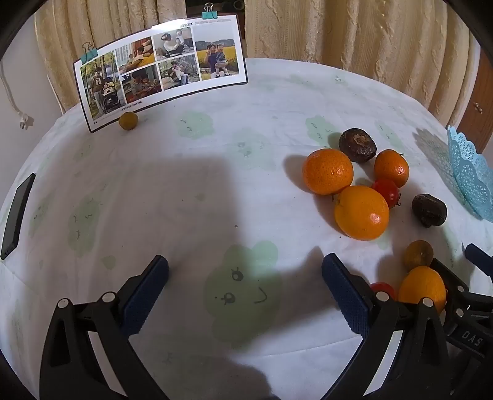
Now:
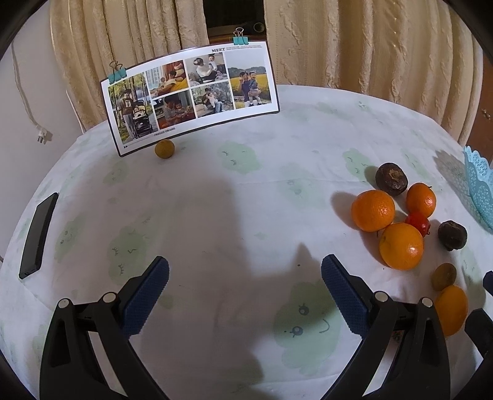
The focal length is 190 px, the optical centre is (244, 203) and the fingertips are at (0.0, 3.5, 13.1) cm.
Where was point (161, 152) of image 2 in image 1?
[123, 124]
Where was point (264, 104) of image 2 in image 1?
[231, 75]
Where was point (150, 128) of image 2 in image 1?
[118, 103]
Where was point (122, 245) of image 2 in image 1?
[81, 212]
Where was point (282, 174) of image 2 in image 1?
[234, 138]
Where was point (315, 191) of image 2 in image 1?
[267, 154]
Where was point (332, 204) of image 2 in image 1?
[284, 166]
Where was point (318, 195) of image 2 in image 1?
[269, 157]
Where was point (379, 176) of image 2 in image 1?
[341, 141]
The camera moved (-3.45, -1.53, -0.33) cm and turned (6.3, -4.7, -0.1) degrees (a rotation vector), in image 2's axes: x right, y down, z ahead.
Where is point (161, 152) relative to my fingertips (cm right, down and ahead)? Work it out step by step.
Match in image 1: (123, 124)
Lens distortion: too large to triangulate
Depth by eye ≈ 23.0 cm
Right of the camera ≈ -11.1 cm
Down from the camera ≈ -6.7 cm
Offset = (right, down, depth) − fingertips = (-11.1, -6.7, 23.0) − (0.0, 3.5, 13.1) = (-11.1, -10.2, 9.9) cm
Would the fingertips close on that exact spot? no
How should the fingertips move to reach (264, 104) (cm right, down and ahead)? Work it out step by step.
Match in image 1: (231, 75)
Lens distortion: too large to triangulate
Depth by eye ≈ 29.9 cm
Right of the camera ≈ 3.5 cm
Down from the camera ≈ -17.2 cm
Offset = (right, down, depth) − fingertips = (3.5, -17.2, 29.9) − (0.0, 3.5, 13.1) = (3.5, -20.7, 16.8) cm
Would the fingertips close on that exact spot? no
